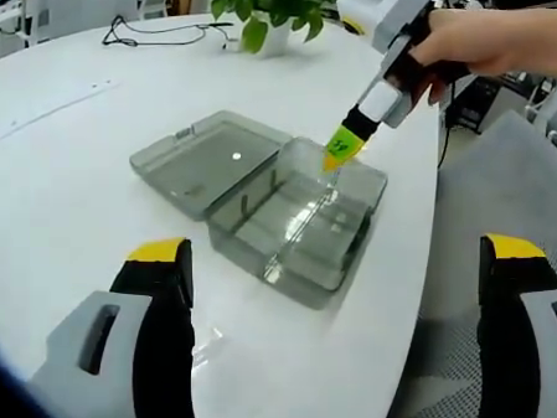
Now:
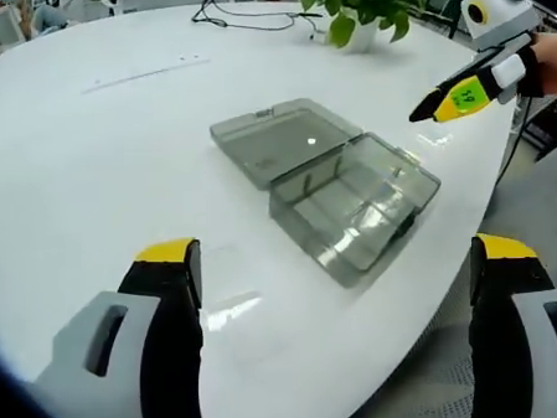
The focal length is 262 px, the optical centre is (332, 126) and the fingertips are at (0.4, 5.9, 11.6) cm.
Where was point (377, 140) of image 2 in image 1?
[310, 144]
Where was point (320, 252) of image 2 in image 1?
[278, 278]
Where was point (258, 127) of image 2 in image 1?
[181, 149]
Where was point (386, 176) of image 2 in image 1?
[327, 180]
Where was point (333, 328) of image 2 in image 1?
[318, 358]
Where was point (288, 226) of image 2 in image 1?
[235, 256]
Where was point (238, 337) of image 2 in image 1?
[222, 388]
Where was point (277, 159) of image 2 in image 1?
[207, 183]
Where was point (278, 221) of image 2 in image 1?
[223, 253]
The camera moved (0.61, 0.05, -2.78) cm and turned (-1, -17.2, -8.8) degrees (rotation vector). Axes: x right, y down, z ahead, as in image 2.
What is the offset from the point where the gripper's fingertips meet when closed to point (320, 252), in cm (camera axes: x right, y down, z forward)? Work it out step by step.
Match in image 1: (278, 278)
Lens distortion: too large to triangulate
Estimated depth ≈ 22.5 cm
Right of the camera ≈ -1.1 cm
Down from the camera ≈ 11.8 cm
From the fingertips = (right, down, depth) − fingertips = (-1.1, 11.8, 22.5) − (0.4, 5.9, 11.6) = (-1.5, 5.9, 10.9) cm
Between the fingers? no
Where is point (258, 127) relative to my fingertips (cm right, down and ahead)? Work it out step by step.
Match in image 1: (181, 149)
Lens distortion: too large to triangulate
Estimated depth ≈ 32.2 cm
Right of the camera ≈ -9.4 cm
Down from the camera ≈ 0.1 cm
From the fingertips = (right, down, depth) − fingertips = (-9.4, 0.1, 32.2) − (0.4, 5.9, 11.6) = (-9.8, -5.8, 20.6) cm
Between the fingers? no
